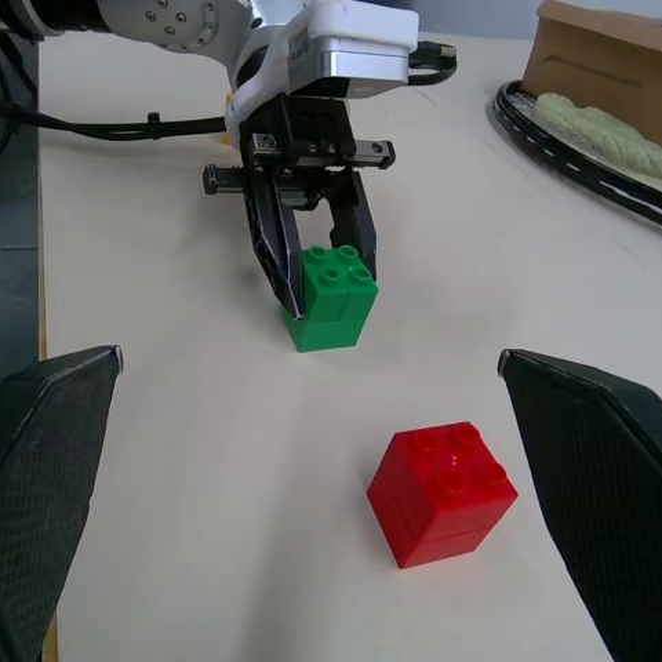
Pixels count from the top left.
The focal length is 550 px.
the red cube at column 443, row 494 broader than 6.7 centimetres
no
